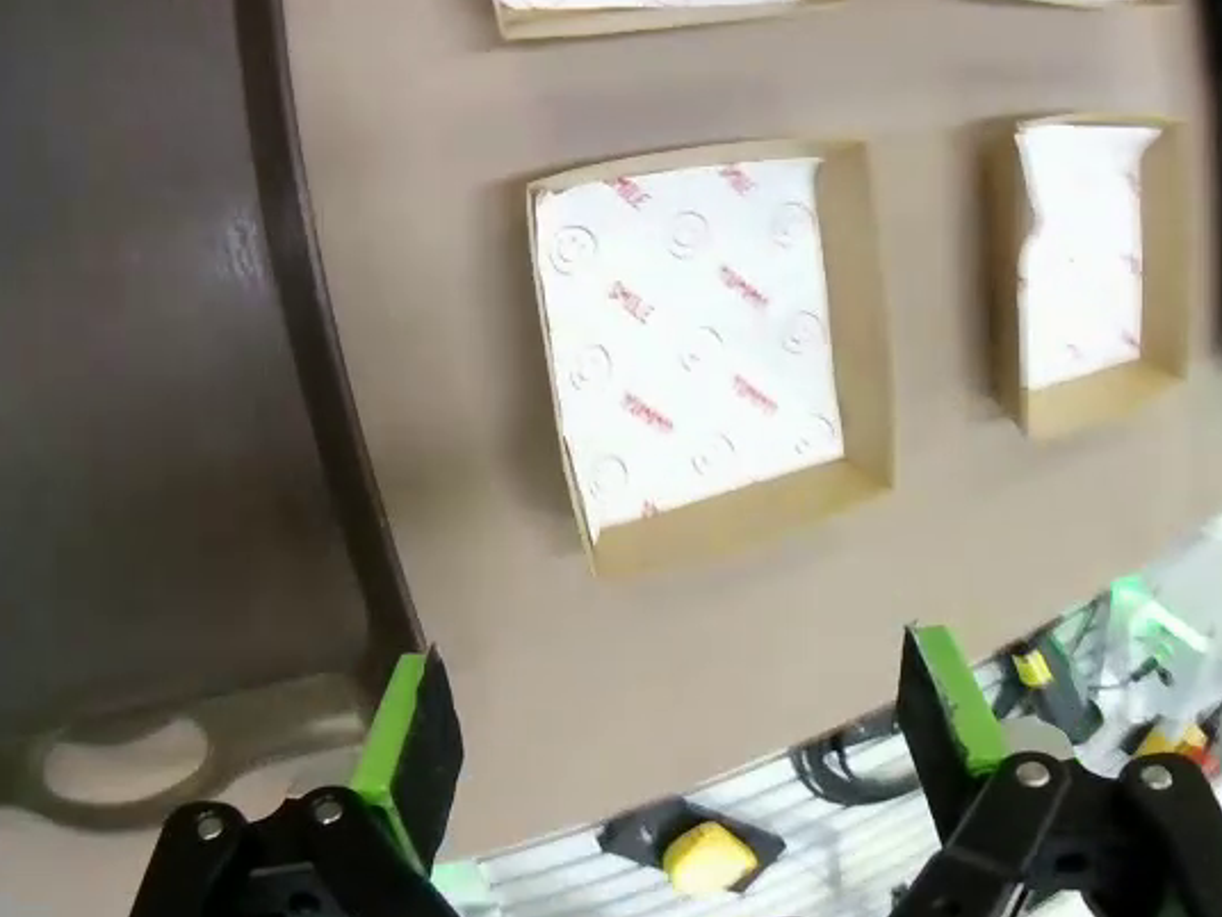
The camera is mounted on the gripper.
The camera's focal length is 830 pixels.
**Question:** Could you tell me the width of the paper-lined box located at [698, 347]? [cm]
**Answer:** Somewhere near 13.5 centimetres.

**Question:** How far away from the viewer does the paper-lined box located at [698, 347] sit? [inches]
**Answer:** Maybe 12.6 inches.

